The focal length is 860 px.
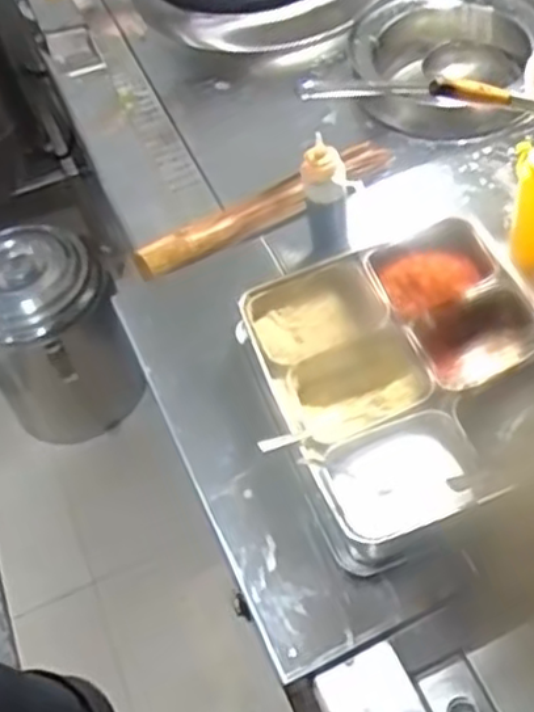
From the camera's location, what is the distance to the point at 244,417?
0.900 m

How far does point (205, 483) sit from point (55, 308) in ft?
2.453

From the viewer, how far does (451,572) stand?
0.780 m

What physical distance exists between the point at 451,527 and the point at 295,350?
25.0 centimetres

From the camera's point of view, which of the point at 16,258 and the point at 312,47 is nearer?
the point at 312,47

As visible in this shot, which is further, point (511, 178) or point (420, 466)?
point (511, 178)

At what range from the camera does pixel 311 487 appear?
833mm

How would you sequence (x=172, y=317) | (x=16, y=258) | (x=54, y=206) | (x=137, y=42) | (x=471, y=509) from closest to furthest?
(x=471, y=509), (x=172, y=317), (x=137, y=42), (x=16, y=258), (x=54, y=206)

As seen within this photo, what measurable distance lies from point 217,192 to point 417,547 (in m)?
0.723

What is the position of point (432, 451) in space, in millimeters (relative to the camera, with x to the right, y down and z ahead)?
(155, 90, 797)

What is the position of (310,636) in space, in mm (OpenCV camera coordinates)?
(40, 247, 771)

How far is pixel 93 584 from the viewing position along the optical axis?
160.4 cm

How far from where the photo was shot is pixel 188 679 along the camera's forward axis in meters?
1.585

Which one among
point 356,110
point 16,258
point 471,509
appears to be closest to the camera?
point 471,509

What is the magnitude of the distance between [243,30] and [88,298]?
1.726 feet

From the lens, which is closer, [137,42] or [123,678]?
[137,42]

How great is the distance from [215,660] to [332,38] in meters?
1.084

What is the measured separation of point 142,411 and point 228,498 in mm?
892

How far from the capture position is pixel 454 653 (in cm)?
77.6

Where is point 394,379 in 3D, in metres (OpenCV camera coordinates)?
(0.130, 0.024, 0.864)

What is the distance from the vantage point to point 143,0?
1337 mm

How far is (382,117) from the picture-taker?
46.35 inches

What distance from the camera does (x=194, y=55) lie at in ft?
4.329
